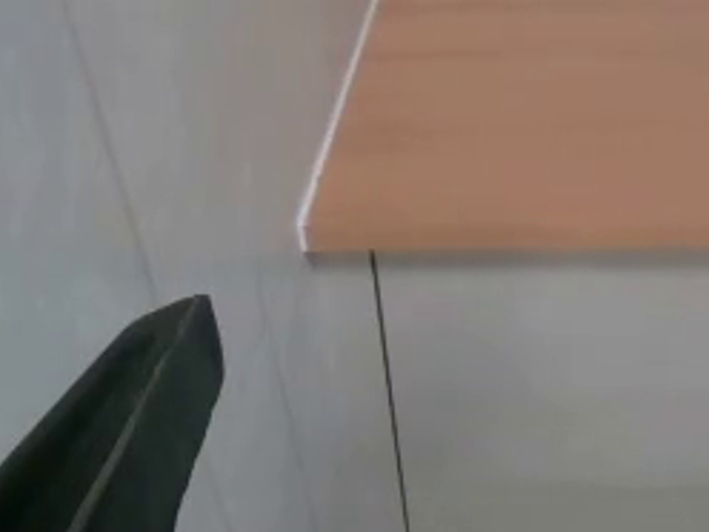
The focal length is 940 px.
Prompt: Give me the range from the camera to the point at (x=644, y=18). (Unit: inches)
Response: Approx. 26.8 inches

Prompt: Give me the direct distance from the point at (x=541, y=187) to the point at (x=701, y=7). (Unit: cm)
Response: Approx. 31.0 centimetres

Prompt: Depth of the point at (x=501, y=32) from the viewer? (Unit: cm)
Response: Approx. 67.3 centimetres

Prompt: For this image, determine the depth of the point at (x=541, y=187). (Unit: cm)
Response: Approx. 48.6 centimetres

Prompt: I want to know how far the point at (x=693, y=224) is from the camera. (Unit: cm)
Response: Approx. 44.2 centimetres

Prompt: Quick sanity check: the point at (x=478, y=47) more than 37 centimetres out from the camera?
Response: Yes

